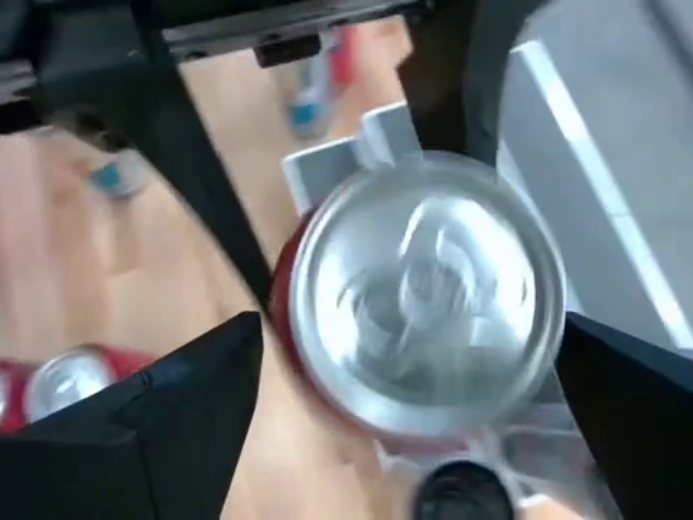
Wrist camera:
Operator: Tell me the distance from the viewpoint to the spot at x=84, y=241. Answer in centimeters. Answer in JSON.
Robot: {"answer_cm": 48.7}
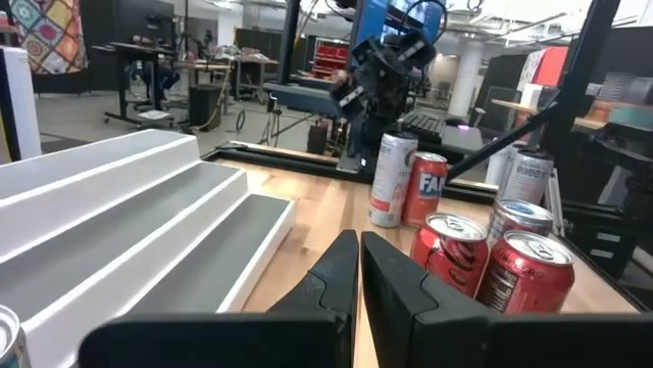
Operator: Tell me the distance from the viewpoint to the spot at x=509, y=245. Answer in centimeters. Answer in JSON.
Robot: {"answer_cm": 27.9}
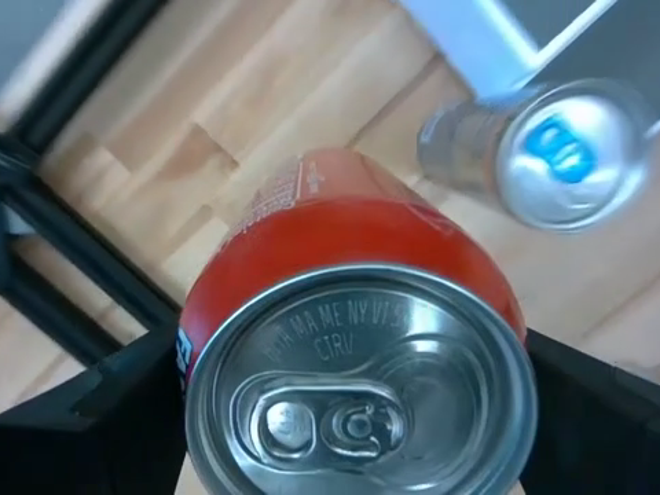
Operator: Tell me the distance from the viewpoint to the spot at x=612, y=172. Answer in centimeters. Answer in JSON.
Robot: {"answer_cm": 16.1}
